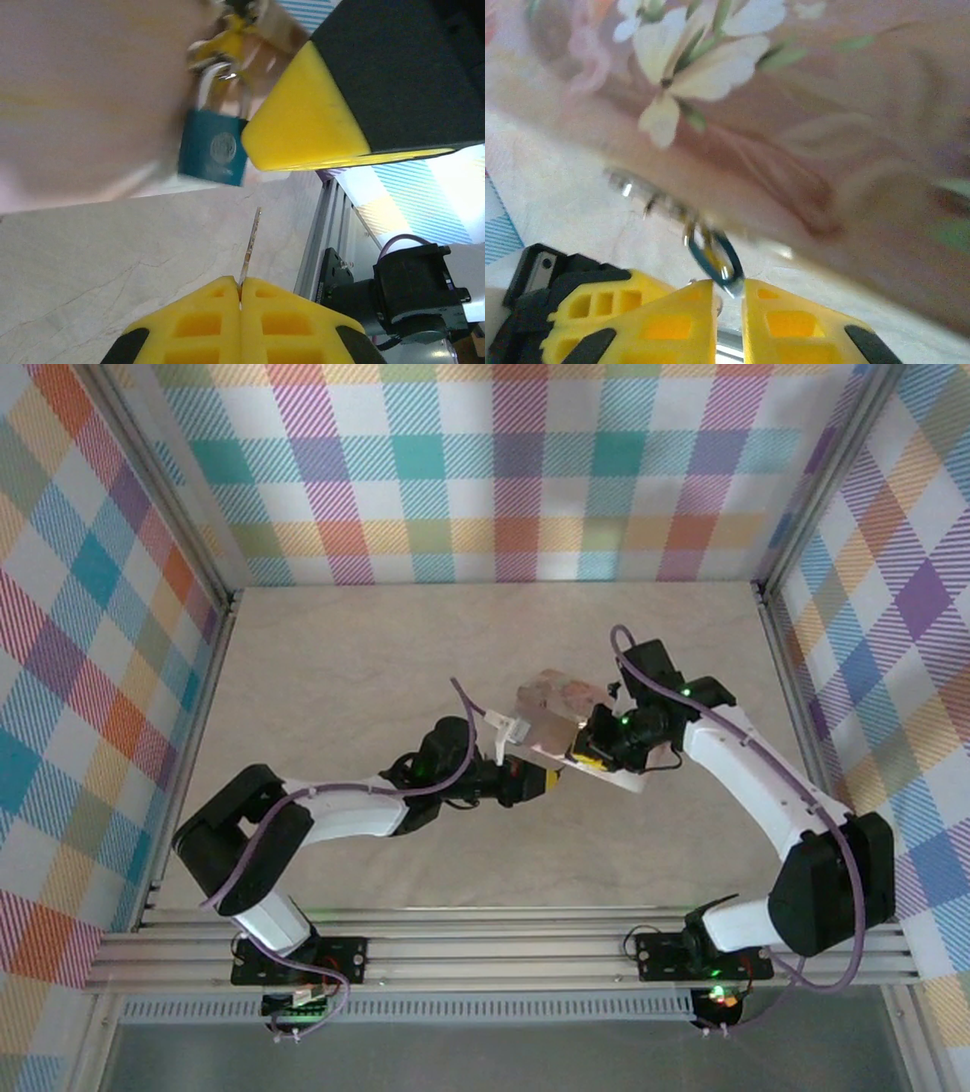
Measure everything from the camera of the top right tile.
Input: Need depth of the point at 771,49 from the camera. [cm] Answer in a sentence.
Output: The point at 771,49 is at a depth of 18.7 cm.
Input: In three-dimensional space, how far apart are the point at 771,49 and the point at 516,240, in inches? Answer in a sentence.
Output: The straight-line distance between the point at 771,49 and the point at 516,240 is 29.2 in.
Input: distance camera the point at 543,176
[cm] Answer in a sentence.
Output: Along the camera's viewing axis, the point at 543,176 is 46.1 cm out.
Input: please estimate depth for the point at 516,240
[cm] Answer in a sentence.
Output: The range from the camera to the point at 516,240 is 68.2 cm.
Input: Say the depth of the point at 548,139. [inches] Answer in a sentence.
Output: Looking through the camera, the point at 548,139 is about 16.2 in away.
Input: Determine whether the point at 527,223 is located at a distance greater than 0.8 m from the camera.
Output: No
